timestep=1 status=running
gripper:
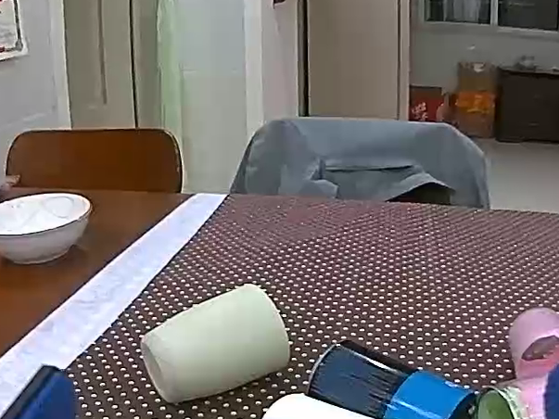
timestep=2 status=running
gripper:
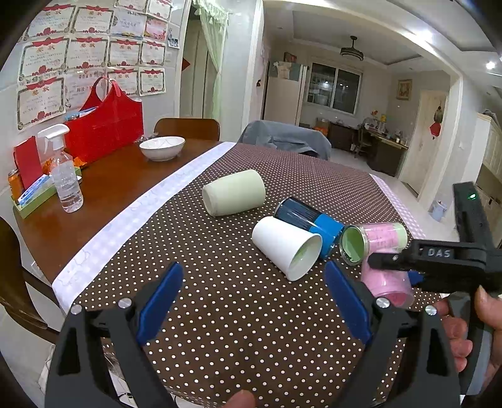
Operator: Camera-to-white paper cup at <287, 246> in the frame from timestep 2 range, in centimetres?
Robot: It's 23.5 centimeters away.
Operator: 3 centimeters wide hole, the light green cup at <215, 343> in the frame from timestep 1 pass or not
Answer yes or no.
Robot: no
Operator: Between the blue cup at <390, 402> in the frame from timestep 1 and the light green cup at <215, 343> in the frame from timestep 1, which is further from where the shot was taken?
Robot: It's the light green cup.
